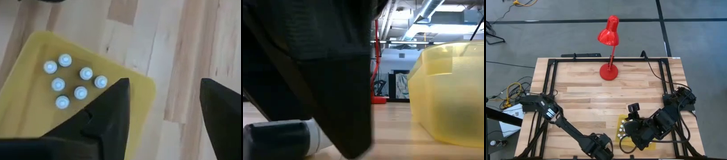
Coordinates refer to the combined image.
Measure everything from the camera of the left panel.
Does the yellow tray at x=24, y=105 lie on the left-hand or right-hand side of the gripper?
left
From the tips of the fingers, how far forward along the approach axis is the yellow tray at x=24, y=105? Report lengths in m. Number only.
0.194
